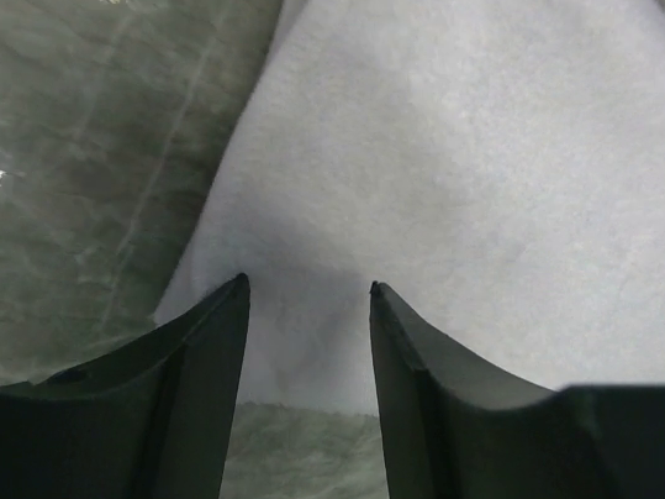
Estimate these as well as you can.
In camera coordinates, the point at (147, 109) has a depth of 13.5 cm.
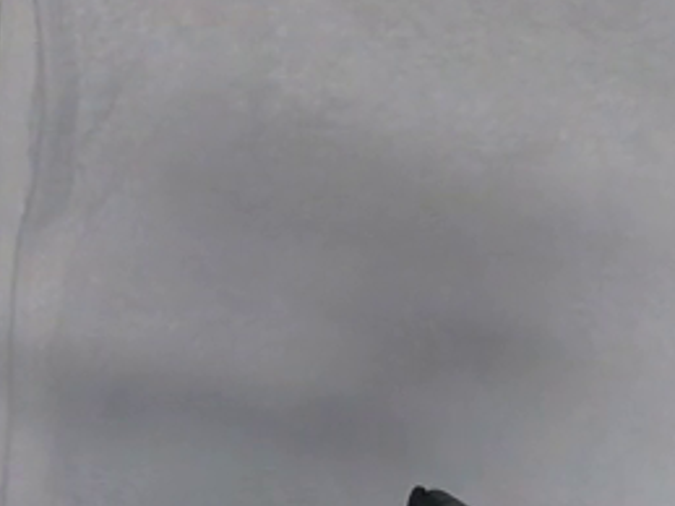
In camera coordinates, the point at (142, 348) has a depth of 23.0 cm.
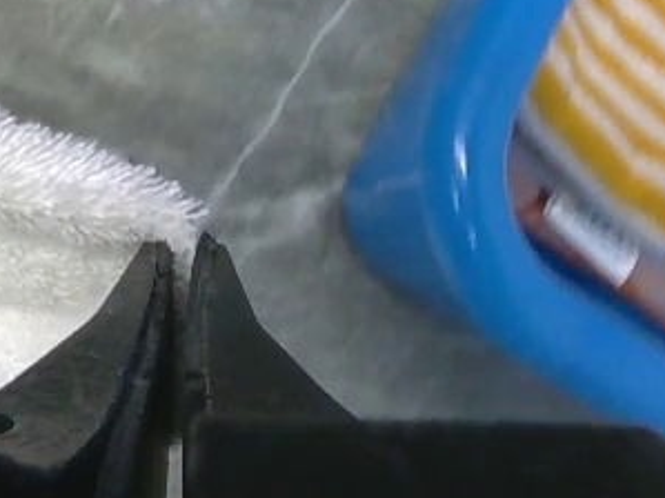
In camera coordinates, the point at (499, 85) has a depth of 18.2 cm.
